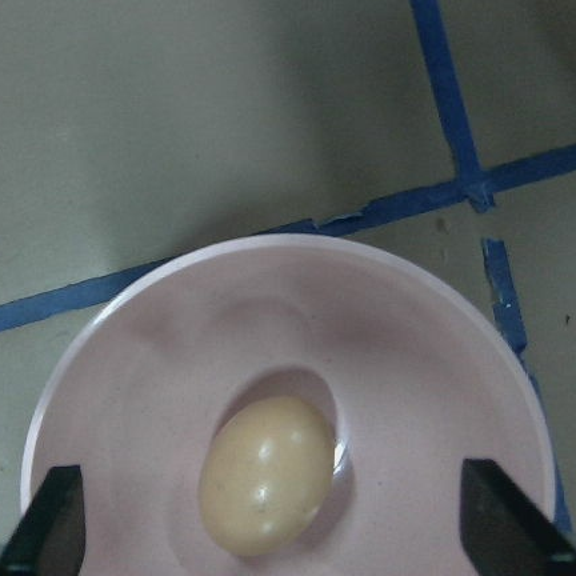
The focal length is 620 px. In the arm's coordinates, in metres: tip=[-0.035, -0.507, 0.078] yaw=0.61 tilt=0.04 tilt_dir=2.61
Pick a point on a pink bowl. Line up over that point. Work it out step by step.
Pink bowl: pixel (336, 323)
Going straight down, the gripper lands at: (258, 414)
Offset right in the picture ~ 0.028 m
Offset up in the picture ~ 0.030 m
Picture right, in the arm's axes = (cos(yaw), sin(yaw)) = (cos(0.61), sin(0.61)) = (0.820, 0.573)
Picture up, in the arm's axes = (-sin(yaw), cos(yaw)) = (-0.573, 0.820)
Move = offset right * picture right + offset up * picture up = 0.028 * (0.820, 0.573) + 0.030 * (-0.573, 0.820) = (0.006, 0.041) m
Goal = tip + move = (-0.035, -0.507) + (0.006, 0.041) = (-0.029, -0.466) m
Length of the move = sqrt(0.006**2 + 0.041**2) = 0.041 m
Already lined up (within 0.02 m)? 0.041 >= 0.02, so no
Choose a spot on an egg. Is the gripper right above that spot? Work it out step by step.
Egg: pixel (264, 483)
Going straight down, the gripper lands at: (258, 414)
Offset right in the picture ~ 0.001 m
Offset up in the picture ~ -0.019 m
Picture right, in the arm's axes = (cos(yaw), sin(yaw)) = (cos(0.61), sin(0.61)) = (0.820, 0.573)
Picture up, in the arm's axes = (-sin(yaw), cos(yaw)) = (-0.573, 0.820)
Move = offset right * picture right + offset up * picture up = 0.001 * (0.820, 0.573) + (-0.019) * (-0.573, 0.820) = (0.012, -0.015) m
Goal = tip + move = (-0.035, -0.507) + (0.012, -0.015) = (-0.023, -0.522) m
Length of the move = sqrt(0.012**2 + (-0.015)**2) = 0.019 m
Lined up (within 0.02 m)? 0.019 < 0.02, so yes
